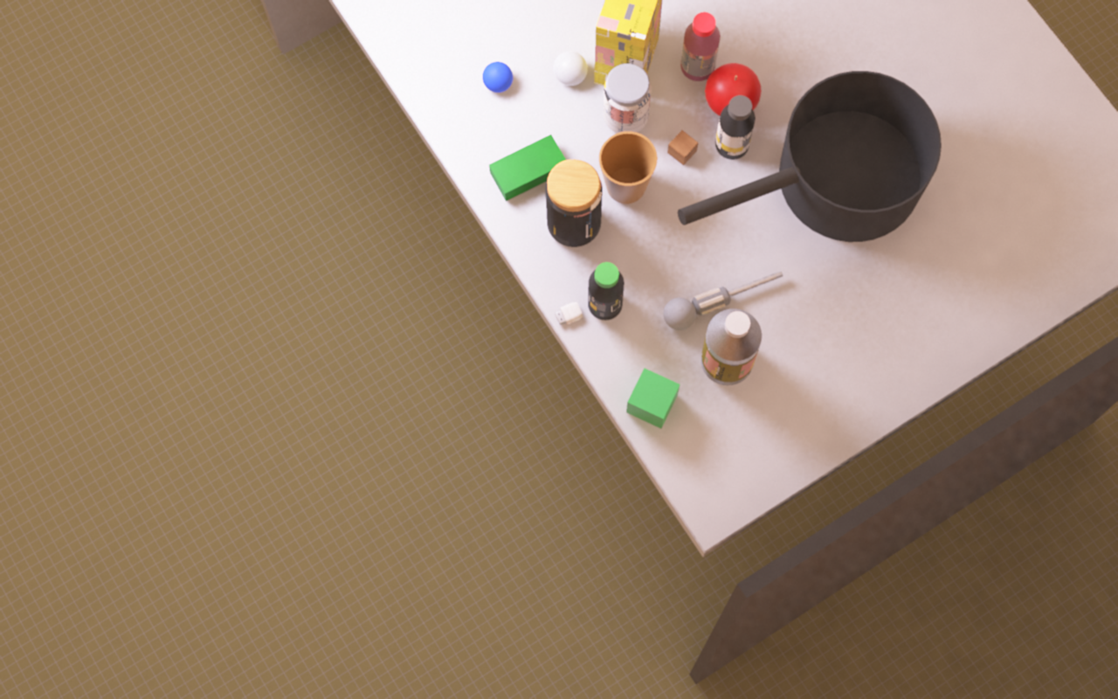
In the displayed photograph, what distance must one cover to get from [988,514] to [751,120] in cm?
104.5

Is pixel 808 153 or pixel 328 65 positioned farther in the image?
pixel 328 65

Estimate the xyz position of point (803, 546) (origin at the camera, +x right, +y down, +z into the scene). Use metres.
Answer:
(0.291, 0.235, 2.069)

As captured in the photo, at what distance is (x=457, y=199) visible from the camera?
10.413 feet

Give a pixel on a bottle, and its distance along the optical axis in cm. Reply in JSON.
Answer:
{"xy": [605, 292], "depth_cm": 220.4}

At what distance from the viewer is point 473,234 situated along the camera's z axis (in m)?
3.15

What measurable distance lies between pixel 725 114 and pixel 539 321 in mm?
903

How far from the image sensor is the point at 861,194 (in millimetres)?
2340

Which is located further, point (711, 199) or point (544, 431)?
point (544, 431)

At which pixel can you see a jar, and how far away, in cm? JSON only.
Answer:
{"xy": [574, 203], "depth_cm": 219.5}

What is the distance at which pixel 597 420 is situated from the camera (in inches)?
119.96

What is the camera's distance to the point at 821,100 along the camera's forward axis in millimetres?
2326

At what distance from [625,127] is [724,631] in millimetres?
692

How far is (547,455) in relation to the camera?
3.03 m

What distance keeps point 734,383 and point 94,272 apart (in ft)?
4.58

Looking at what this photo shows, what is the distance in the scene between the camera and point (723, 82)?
2.32 meters

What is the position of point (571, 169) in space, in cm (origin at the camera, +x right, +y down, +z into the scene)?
(1.6, -22.9, 220.9)

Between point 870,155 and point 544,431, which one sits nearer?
point 870,155

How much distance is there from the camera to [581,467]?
3022 millimetres
